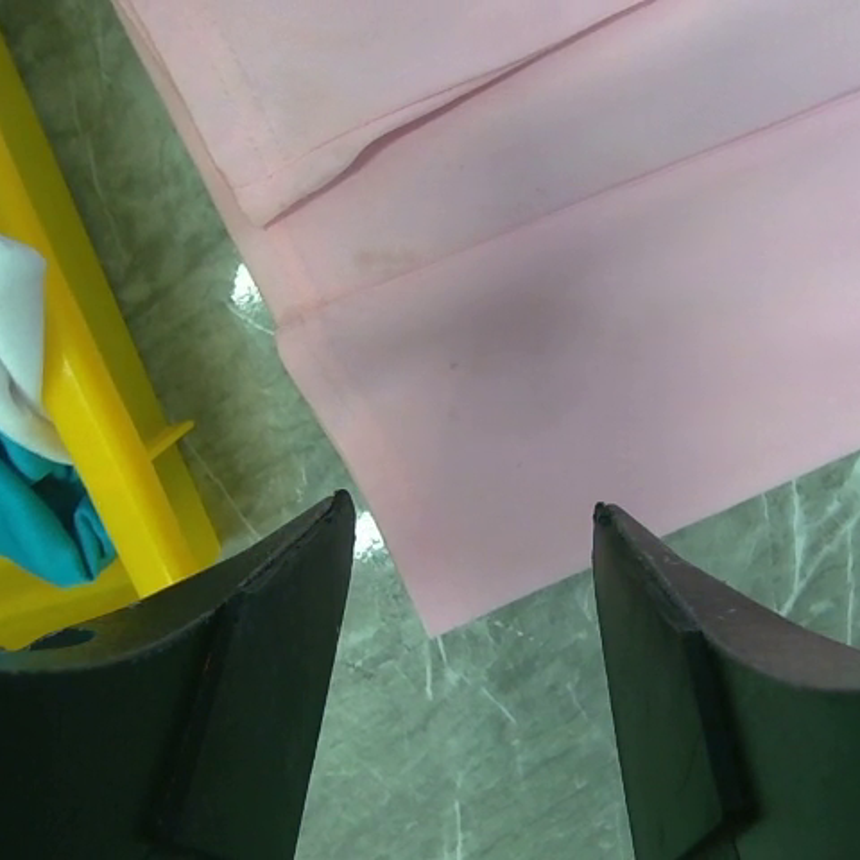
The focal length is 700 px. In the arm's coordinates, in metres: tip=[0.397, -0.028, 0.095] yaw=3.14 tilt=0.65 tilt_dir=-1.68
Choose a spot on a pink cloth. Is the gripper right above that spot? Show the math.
Pink cloth: at (730, 240)
Where the gripper would land: (462, 427)
Gap right in the image ≈ 0.085 m
Gap up in the image ≈ 0.060 m
Image right, in the arm's axes = (cos(yaw), sin(yaw)) = (cos(3.14), sin(3.14)) = (-1.000, 0.002)
Image up, in the arm's axes = (-sin(yaw), cos(yaw)) = (-0.002, -1.000)
Move = gap right × image right + gap up × image up = 0.085 × (-1.000, 0.002) + 0.060 × (-0.002, -1.000) = (-0.085, -0.060) m
Goal = tip + move = (0.397, -0.028) + (-0.085, -0.060) = (0.312, -0.088) m
Distance to move = √((-0.085)² + (-0.060)²) = 0.104 m
Lined up (within 0.02 m)? 0.104 ≥ 0.02, so no
